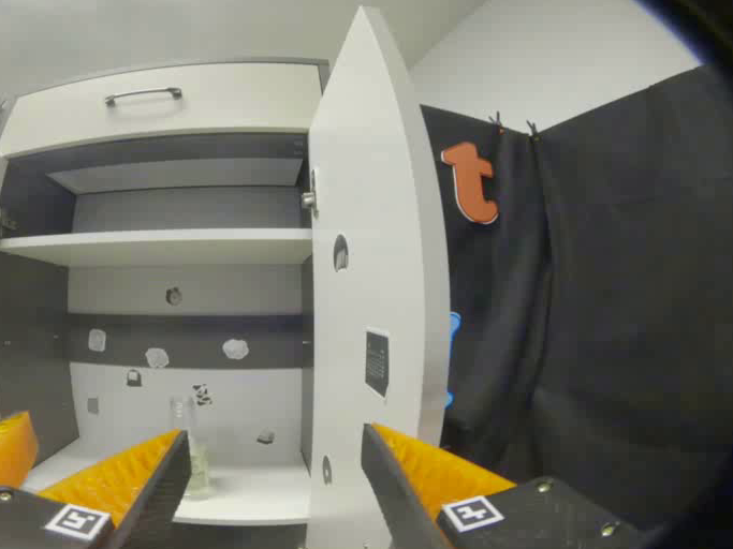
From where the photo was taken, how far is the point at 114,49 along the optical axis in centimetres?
103.5

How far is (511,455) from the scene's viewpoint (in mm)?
981

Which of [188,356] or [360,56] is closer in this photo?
[360,56]

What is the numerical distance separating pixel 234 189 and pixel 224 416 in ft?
1.853

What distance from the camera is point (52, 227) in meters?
0.439

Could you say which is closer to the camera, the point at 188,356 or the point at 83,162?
the point at 83,162

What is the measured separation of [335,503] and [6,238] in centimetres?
58.9

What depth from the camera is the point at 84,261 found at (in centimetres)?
46.1

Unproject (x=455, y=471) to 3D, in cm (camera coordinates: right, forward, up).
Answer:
(3.7, 10.3, -7.7)

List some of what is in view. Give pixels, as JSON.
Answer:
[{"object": "bottle", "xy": [198, 458]}]

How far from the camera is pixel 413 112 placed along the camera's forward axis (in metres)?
0.190

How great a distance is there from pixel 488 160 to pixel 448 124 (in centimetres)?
16.5

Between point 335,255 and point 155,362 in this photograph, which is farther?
point 155,362

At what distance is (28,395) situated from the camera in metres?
0.328

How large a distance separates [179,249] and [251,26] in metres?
1.592

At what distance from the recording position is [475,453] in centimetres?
94.8

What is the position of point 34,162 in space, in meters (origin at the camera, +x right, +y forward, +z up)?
(-0.473, 0.311, 0.209)

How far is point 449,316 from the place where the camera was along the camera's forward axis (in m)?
0.180
